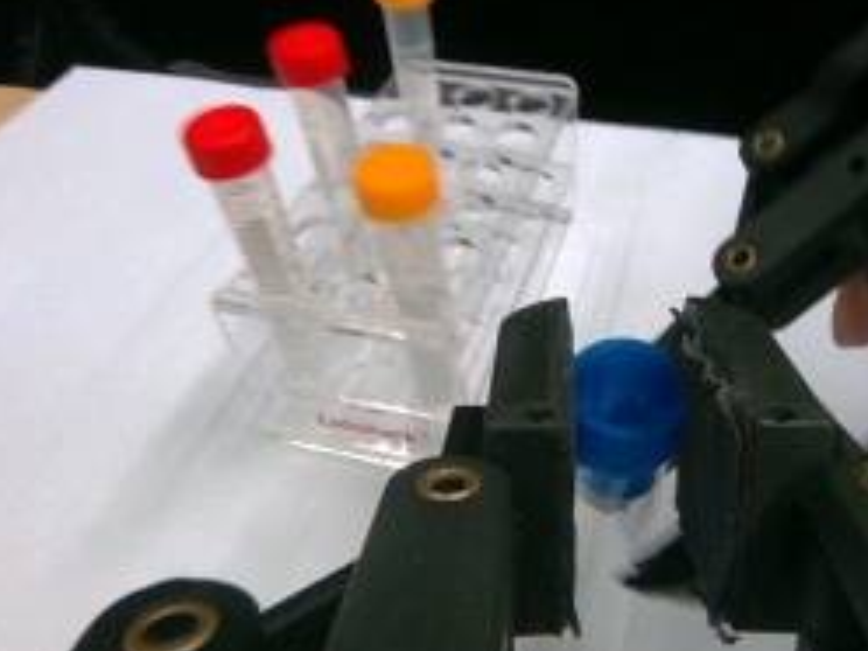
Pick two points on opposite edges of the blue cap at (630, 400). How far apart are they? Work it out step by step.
True size ≈ 2.0 cm
Endpoints: (630, 341), (630, 498)
Size in the image = 498 − 341 = 157 px
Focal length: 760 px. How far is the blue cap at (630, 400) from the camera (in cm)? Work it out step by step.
Depth = focal length × true size / size in the image = 760 × 2.0 / 157 = 9.7 cm
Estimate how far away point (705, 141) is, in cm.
41.5
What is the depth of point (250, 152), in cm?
19.6
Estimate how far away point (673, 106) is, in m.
0.928
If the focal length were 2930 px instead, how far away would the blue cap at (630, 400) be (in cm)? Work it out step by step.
Depth = focal length × true size / size in the image = 2930 × 2.0 / 157 = 37.3 cm
